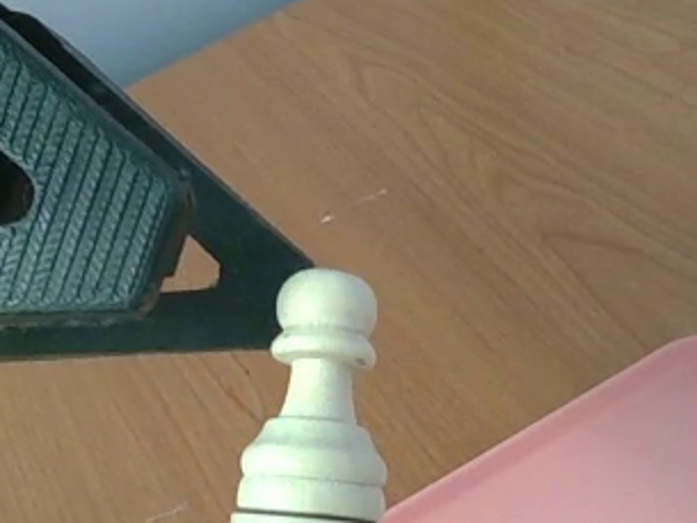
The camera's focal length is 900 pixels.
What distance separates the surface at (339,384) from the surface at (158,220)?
about 1 inch

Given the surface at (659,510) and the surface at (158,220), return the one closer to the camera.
the surface at (158,220)

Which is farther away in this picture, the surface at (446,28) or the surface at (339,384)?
the surface at (446,28)

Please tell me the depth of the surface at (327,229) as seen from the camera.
about 19 inches

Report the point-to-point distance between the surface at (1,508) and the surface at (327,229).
about 9 inches

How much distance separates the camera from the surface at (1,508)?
about 16 inches

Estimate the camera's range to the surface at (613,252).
about 17 inches

